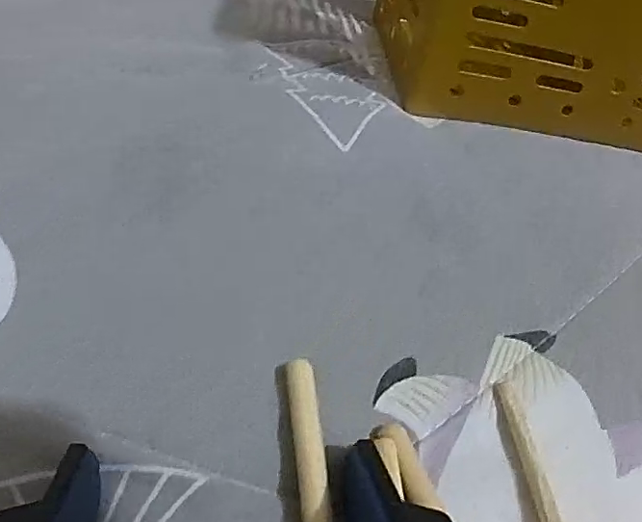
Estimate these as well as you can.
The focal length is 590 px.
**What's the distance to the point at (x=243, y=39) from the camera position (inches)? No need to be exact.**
9 in

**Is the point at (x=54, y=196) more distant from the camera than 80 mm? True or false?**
True

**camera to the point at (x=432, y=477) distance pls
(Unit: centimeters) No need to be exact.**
12 cm

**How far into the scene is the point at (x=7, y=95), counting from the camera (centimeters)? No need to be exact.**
18 cm

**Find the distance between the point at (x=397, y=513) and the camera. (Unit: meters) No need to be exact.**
0.09 m

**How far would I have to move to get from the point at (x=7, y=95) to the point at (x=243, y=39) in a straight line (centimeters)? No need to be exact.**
9 cm

